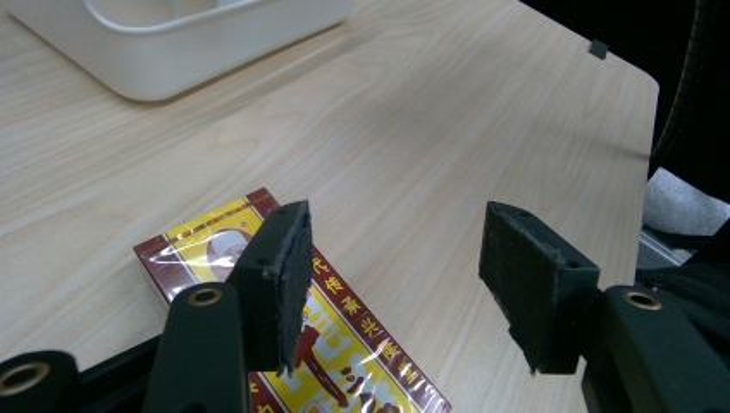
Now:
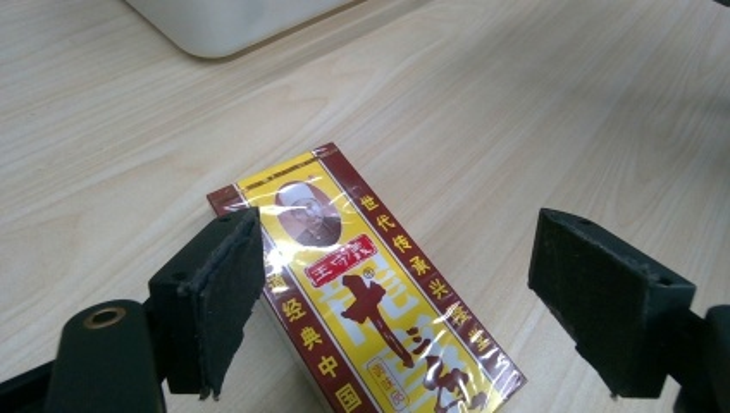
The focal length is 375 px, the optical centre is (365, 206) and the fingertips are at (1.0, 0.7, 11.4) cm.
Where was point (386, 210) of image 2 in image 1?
[318, 253]
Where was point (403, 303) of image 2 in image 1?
[337, 344]
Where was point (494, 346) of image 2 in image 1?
[422, 378]
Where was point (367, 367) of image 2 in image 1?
[303, 411]
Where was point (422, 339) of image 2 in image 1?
[355, 378]
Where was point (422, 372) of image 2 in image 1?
[356, 410]
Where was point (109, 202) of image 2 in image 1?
[16, 256]
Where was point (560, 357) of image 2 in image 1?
[482, 378]
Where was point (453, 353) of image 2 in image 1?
[385, 388]
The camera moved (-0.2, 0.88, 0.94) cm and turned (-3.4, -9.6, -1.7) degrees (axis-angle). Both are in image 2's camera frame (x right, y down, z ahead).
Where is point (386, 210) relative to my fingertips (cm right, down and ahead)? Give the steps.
Match in image 1: (318, 253)
Lens distortion: small
Corrected for the turn = (318, 253) rotated by (3.4, 9.6, 1.7) degrees = (380, 230)
Disparity in y = 230 - 210 = 20 px
Pixels from centre = 230 - 206 = 24 px
Depth = (focal length * move down - pixels from centre * move ahead) / disparity = (375 * 0.88 - 24 * 0.94) / 20 = (330 - 22.56) / 20 = 307.44 / 20 = 15.4 cm
Right of the camera = (x - centre x) * depth / focal length = (386 - 365) * 15.4 / 375 = 0.9 cm
Down from the camera = (y - centre y) * depth / focal length = (210 - 206) * 15.4 / 375 = 0.2 cm
From the fingertips = (right, down, depth) - fingertips = (0.9, 0.2, 15.4) - (1.0, 0.7, 11.4) = (-0.1, -0.5, 4.0) cm
If I closed now, would that point be between the fingertips? no
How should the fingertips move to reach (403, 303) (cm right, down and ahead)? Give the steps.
Match in image 1: (337, 344)
Lens distortion: small
Corrected for the turn = (337, 344) rotated by (3.4, 9.6, 1.7) degrees = (396, 319)
Disparity in y = 319 - 303 = 16 px
Pixels from centre = 319 - 206 = 113 px
Depth = (focal length * move down - pixels from centre * move ahead) / disparity = (375 * 0.88 - 113 * 0.94) / 16 = (330 - 106.22) / 16 = 223.78 / 16 = 14.0 cm
Right of the camera = (x - centre x) * depth / focal length = (403 - 365) * 14.0 / 375 = 1.4 cm
Down from the camera = (y - centre y) * depth / focal length = (303 - 206) * 14.0 / 375 = 3.6 cm
From the fingertips = (right, down, depth) - fingertips = (1.4, 3.6, 14.0) - (1.0, 0.7, 11.4) = (0.4, 2.9, 2.6) cm
If I closed now, would that point be between the fingertips? no
